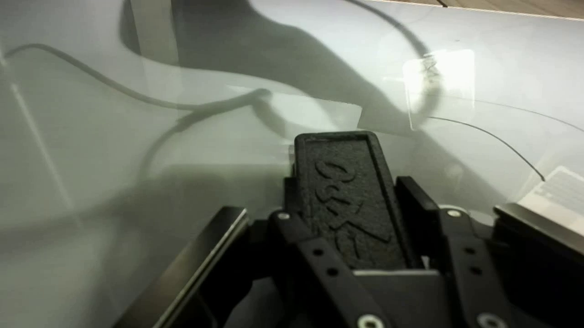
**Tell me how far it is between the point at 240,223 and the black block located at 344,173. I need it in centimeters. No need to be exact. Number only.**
7

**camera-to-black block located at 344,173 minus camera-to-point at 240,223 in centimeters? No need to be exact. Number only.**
5

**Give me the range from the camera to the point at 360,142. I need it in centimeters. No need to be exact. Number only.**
18

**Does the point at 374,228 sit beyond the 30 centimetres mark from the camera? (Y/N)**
N

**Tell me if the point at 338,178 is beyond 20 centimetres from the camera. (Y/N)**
N

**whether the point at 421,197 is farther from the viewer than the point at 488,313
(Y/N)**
Y

